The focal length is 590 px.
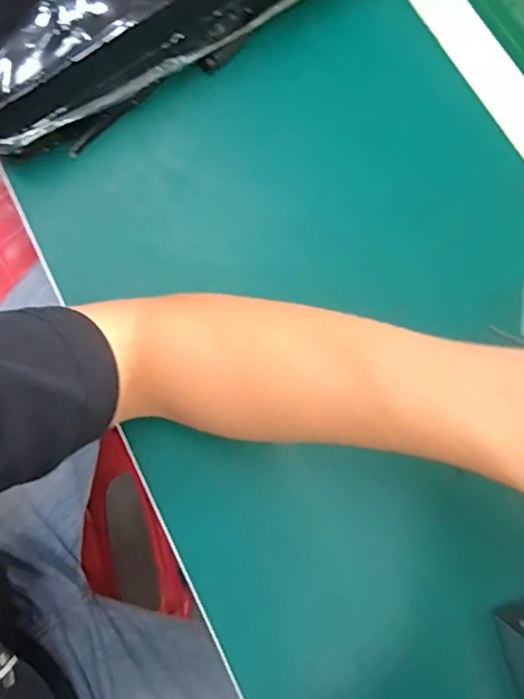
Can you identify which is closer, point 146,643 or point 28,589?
point 28,589

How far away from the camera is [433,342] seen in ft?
0.880

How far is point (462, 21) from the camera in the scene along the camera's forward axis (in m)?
0.443

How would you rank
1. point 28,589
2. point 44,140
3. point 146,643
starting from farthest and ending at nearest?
point 146,643 > point 28,589 > point 44,140

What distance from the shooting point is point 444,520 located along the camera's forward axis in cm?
41.7

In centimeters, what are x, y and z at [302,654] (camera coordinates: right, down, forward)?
(2.4, 18.7, 41.6)

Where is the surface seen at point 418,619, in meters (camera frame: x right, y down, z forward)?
(0.095, 0.161, 0.408)

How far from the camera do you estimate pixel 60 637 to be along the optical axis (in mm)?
535

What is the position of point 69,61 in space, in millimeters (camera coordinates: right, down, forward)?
(-127, -190, 356)

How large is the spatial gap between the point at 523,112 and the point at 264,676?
43.2 cm

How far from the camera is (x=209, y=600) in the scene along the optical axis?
0.425 m

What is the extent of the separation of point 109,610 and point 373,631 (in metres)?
0.306

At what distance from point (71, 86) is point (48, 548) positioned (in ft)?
1.382

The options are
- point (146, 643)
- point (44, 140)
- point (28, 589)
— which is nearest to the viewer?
point (44, 140)

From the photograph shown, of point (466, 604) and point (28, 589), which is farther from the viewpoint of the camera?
point (28, 589)

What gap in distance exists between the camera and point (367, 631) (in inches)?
16.30

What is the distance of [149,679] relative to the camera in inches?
23.02

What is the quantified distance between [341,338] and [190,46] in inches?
10.19

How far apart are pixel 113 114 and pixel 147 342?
206mm

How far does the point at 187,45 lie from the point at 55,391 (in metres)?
0.270

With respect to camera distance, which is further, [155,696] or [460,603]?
[155,696]

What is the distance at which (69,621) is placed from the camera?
0.557 meters

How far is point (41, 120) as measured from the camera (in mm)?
375
